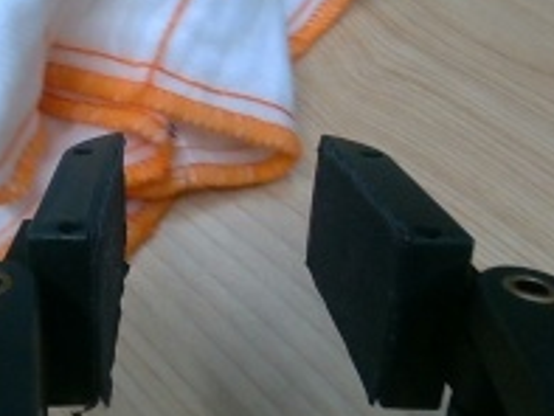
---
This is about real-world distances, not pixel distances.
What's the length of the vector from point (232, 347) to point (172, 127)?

I'd say 57 mm.

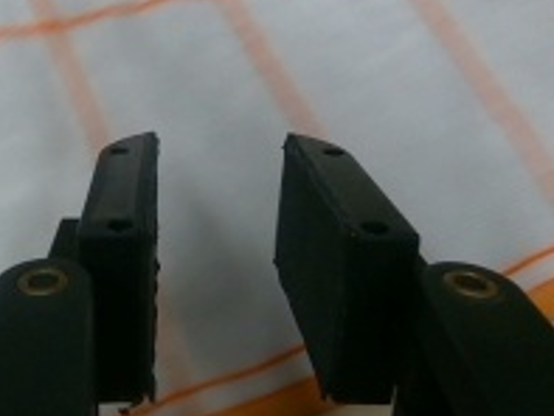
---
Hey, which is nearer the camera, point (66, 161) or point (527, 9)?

Point (66, 161) sits closer.

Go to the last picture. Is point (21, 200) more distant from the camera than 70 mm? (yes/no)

Yes

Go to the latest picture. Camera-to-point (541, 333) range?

Point (541, 333) sits about 69 mm away.

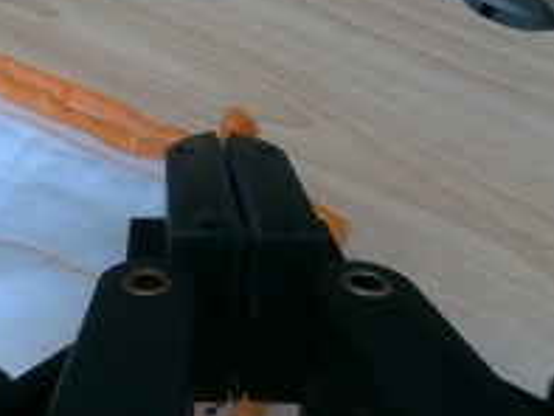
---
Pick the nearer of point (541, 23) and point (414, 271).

Point (414, 271) is nearer.

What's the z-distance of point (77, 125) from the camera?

It's 172 mm away.

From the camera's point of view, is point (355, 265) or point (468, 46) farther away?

It would be point (468, 46).

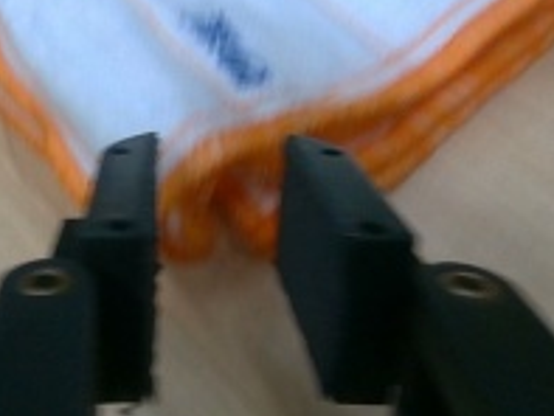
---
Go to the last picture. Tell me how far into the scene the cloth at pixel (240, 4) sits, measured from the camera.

150 mm, roughly.

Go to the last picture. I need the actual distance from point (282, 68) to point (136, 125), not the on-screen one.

I get 46 mm.

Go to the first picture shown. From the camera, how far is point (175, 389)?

About 141 mm.

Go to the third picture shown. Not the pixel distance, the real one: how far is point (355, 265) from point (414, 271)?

It's about 101 mm.

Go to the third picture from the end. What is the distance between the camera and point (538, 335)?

Point (538, 335) sits about 68 mm away.

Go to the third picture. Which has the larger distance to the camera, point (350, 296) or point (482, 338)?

Point (482, 338) is more distant.

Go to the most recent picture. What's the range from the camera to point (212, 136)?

101 mm.

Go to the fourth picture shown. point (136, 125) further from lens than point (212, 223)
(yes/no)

No

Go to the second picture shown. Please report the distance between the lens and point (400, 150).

About 145 mm.

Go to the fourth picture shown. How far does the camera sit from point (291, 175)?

94 mm from the camera.

